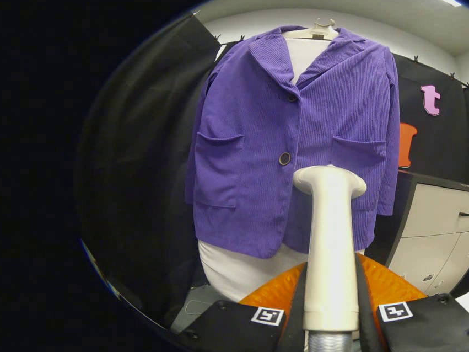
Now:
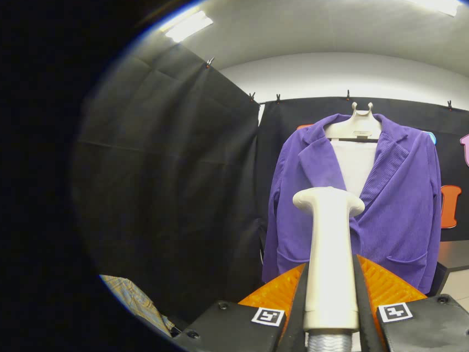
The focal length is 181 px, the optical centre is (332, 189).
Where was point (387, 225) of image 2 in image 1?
[334, 100]
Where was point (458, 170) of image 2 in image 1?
[415, 112]
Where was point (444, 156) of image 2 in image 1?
[402, 97]
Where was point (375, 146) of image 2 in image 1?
[329, 41]
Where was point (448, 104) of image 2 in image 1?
[415, 58]
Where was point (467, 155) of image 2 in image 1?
[426, 102]
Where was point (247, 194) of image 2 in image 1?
[189, 125]
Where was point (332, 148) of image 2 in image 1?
[285, 40]
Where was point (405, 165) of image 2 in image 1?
[359, 55]
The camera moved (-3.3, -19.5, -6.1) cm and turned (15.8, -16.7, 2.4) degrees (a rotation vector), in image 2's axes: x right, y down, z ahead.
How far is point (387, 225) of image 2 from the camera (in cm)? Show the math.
Same point in image 1: (334, 100)
Lens distortion: too large to triangulate
Depth by eye: about 38.2 cm
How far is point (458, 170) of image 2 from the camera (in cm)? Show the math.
Same point in image 1: (415, 112)
Lens distortion: too large to triangulate
Depth by eye: about 103.2 cm
